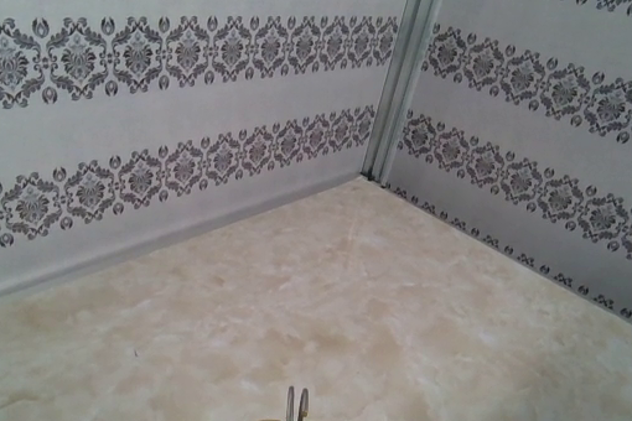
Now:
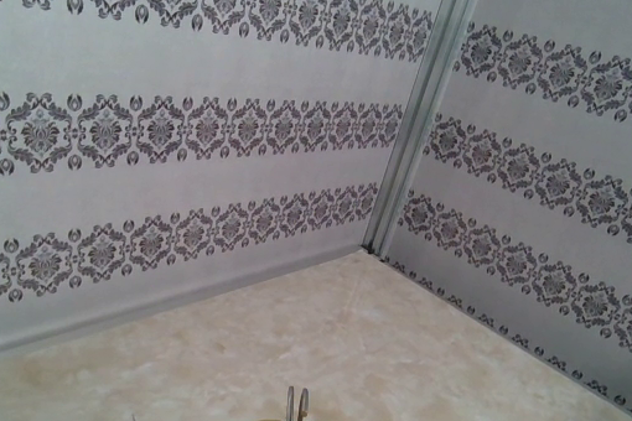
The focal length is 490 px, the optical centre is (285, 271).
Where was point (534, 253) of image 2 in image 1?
[540, 168]
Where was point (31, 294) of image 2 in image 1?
[22, 237]
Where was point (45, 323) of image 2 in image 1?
[40, 267]
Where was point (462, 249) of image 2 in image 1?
[465, 169]
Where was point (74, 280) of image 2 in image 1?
[65, 221]
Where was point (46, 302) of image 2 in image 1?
[39, 245]
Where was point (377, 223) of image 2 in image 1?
[376, 148]
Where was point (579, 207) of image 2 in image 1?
[587, 115]
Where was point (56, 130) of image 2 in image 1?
[25, 60]
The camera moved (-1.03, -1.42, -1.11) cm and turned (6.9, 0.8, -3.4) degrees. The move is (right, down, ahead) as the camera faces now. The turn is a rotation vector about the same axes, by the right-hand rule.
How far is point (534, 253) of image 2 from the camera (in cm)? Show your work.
In image 1: (540, 168)
Lens distortion: small
With the camera's turn undone = (540, 168) rotated by (-6.9, -0.8, 3.4) degrees = (531, 243)
Shift in y = 243 - 253 = -10 px
Pixels from centre = 243 - 271 = -28 px
Depth = (focal length * move down - pixels from centre * move ahead) / shift = (490 * (-1.42) - (-28) * (-1.11)) / (-10) = (-695.8 - 31.08) / (-10) = -726.88 / (-10) = 72.7 cm
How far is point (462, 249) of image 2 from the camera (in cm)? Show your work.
In image 1: (465, 169)
Lens distortion: small
With the camera's turn undone = (465, 169) rotated by (-6.9, -0.8, 3.4) degrees = (458, 240)
Shift in y = 240 - 249 = -9 px, too small to triangulate
Estimated depth ≈ 80.0 cm
